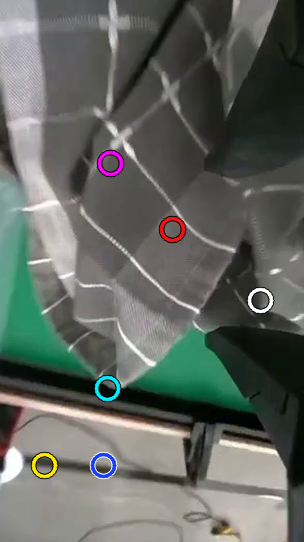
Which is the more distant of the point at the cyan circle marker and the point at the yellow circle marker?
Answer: the point at the yellow circle marker
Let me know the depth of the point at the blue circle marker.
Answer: 1571 millimeters
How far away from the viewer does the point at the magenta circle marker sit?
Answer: 135 millimeters
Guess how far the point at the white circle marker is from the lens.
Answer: 153 millimeters
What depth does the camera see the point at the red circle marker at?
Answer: 139 millimeters
